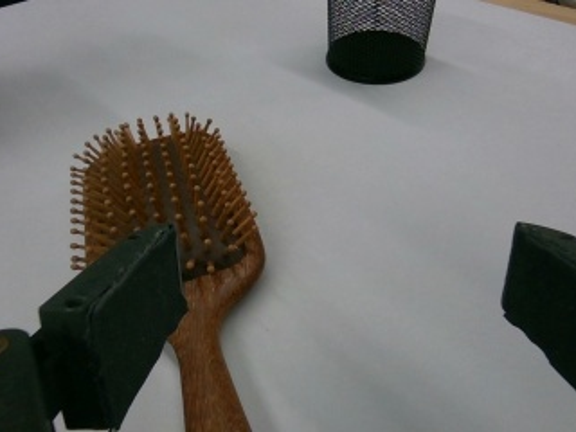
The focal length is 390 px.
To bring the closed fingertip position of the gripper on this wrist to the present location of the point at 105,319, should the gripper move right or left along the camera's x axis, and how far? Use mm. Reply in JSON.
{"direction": "left", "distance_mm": 45}

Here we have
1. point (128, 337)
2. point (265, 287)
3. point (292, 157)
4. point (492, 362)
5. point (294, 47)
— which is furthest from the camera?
point (294, 47)

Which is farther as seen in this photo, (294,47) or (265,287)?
(294,47)

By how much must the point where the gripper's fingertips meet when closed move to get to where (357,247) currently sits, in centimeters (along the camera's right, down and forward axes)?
(2.2, 1.0, 9.1)

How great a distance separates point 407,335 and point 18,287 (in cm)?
19.2

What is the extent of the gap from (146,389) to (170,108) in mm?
209

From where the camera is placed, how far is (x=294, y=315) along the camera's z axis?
180mm

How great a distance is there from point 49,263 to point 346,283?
15.6 cm

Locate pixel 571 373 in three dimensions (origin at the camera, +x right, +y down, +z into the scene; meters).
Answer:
(0.056, 0.031, 0.074)

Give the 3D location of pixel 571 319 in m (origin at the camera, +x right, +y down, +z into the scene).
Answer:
(0.056, 0.020, 0.074)

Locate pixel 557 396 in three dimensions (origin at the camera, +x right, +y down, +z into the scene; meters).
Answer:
(0.106, 0.071, 0.147)

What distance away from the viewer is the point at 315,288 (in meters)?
0.189

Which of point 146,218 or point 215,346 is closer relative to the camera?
point 215,346

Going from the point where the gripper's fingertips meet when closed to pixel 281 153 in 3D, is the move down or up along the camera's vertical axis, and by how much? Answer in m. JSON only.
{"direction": "up", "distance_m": 0.047}

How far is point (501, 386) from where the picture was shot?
15.2cm

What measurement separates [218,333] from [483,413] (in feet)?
0.361

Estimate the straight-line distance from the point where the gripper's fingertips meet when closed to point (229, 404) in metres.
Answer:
0.079

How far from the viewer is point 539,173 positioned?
0.227 meters

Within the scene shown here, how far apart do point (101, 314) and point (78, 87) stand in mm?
330

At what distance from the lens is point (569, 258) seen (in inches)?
2.92

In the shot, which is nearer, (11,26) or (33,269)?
(33,269)

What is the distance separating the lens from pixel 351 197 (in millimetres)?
227

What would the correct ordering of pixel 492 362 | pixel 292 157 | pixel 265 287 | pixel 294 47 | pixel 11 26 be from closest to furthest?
pixel 492 362 < pixel 265 287 < pixel 292 157 < pixel 294 47 < pixel 11 26

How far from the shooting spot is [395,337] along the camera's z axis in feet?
0.554

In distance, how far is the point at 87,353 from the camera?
63 mm

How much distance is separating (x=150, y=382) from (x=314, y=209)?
118 millimetres

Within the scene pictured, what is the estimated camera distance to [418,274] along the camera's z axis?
18.9cm
